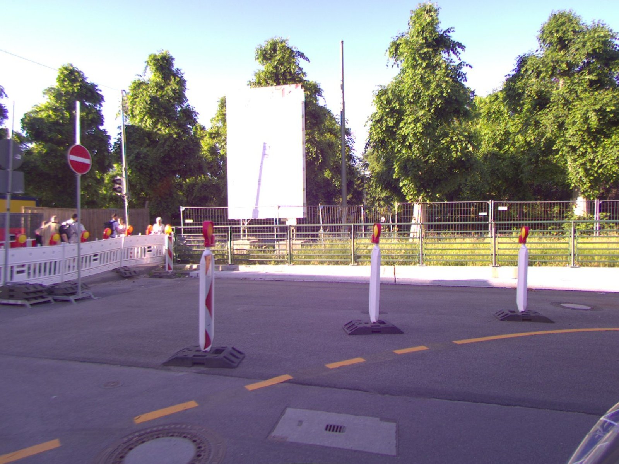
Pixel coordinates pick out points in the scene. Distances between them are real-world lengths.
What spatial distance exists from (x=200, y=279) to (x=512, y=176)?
831 inches

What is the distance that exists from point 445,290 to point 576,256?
164 inches

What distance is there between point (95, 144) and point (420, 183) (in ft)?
61.9

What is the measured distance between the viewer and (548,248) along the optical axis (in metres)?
11.4

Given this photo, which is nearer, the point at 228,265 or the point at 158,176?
the point at 228,265

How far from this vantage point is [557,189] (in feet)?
127

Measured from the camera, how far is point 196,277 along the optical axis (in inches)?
444

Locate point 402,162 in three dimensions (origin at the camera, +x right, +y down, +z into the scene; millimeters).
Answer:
(4088, -2935, 16940)

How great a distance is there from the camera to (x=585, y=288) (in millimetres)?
9501

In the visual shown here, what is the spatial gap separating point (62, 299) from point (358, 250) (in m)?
8.28

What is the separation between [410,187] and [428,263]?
25.2ft

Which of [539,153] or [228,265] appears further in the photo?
[539,153]

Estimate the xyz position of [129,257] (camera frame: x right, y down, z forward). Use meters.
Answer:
(-5.65, 0.78, 11.99)

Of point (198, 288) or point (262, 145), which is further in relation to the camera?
point (262, 145)

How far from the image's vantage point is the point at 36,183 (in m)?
22.1

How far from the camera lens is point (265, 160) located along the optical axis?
14602 millimetres

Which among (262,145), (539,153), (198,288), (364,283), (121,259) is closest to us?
(198,288)

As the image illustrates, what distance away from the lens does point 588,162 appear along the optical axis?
17.3 meters

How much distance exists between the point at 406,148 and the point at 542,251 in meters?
7.84

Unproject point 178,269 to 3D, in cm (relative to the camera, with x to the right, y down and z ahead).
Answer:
(-419, 115, 1221)

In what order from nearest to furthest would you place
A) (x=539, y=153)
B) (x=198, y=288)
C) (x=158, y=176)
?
(x=198, y=288), (x=539, y=153), (x=158, y=176)

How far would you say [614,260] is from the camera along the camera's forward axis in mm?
10856

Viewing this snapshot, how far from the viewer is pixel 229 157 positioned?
585 inches
